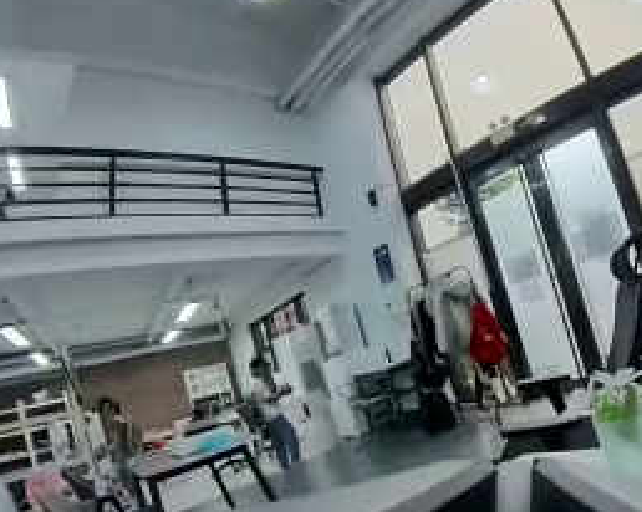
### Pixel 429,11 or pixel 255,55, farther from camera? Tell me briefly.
Pixel 255,55 is the more distant one.

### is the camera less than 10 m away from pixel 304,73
yes

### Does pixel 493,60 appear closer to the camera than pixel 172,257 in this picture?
yes

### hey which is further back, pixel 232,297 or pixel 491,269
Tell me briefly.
Pixel 232,297 is the more distant one.

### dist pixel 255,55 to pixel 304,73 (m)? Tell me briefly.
My estimate is 0.99 m.

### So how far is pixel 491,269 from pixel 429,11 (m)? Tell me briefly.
The distance is about 2.94 m.

